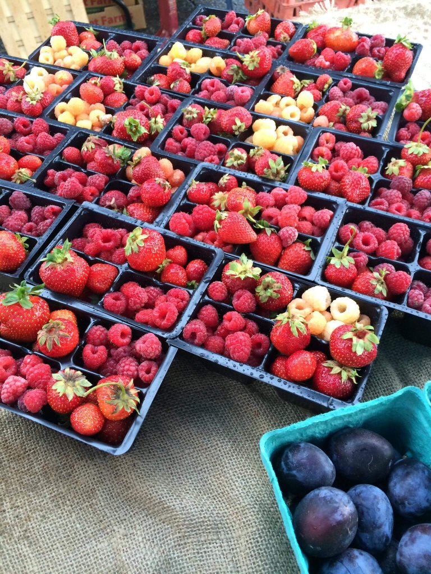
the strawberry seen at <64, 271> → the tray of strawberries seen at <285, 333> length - 17.7 centimeters
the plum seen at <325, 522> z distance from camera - 37.7 centimeters
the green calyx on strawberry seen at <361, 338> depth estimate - 47.3 centimeters
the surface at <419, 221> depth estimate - 56.3 centimeters
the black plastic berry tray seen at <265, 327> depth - 51.4 centimeters
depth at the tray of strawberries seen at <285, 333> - 48.3 centimeters
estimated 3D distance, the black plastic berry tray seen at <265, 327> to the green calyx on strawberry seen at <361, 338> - 7.8 centimeters
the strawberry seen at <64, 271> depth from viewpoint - 50.8 centimeters
